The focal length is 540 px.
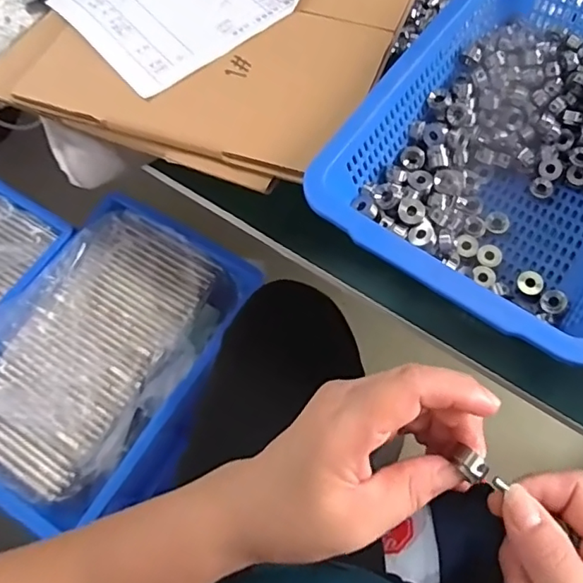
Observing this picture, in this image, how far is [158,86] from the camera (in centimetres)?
45.1

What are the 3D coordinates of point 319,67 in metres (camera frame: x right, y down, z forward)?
(0.024, -0.189, 0.432)

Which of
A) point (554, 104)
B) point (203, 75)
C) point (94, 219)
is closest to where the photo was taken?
point (554, 104)

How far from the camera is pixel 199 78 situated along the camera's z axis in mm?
448

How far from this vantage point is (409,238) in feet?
1.258

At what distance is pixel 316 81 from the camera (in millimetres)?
429

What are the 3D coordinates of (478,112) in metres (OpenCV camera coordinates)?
(0.155, -0.150, 0.409)

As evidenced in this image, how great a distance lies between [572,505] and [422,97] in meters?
0.304

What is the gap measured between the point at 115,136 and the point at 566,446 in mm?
863

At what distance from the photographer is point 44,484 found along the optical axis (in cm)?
80.0

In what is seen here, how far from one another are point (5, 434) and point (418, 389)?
727 mm

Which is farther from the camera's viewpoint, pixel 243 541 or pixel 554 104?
pixel 554 104

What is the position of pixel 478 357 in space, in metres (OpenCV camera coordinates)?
(0.144, 0.049, 0.397)

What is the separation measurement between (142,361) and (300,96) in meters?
0.504

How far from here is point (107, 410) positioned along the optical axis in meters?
0.814

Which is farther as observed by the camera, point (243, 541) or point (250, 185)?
point (250, 185)

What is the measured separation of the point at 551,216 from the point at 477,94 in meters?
0.119

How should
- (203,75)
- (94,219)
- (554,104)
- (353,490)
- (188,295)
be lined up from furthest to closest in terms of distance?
(94,219) → (188,295) → (203,75) → (554,104) → (353,490)

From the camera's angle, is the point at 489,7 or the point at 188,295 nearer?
the point at 489,7

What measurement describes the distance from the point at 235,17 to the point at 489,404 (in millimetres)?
395

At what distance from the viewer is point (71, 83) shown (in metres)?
0.463

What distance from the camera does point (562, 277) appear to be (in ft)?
1.272

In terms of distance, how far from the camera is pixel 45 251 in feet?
2.978
